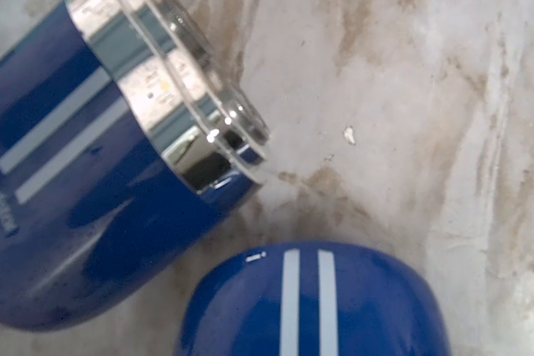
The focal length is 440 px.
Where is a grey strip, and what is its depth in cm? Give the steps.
Pixel: (96, 80)
Opposite edges: (0, 170), (106, 72)
Size in the image = sqrt((106 - 0)^2 + (170 - 72)^2) = 144 px
True size: about 2.7 cm
Distance from the camera = focal length * true size / size in the image = 440 * 2.7 / 144 = 8.2 cm
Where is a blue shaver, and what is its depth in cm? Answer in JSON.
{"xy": [96, 154], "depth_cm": 8.2}
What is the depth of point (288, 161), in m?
0.111
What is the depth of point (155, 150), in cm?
8.1
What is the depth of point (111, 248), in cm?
8.3
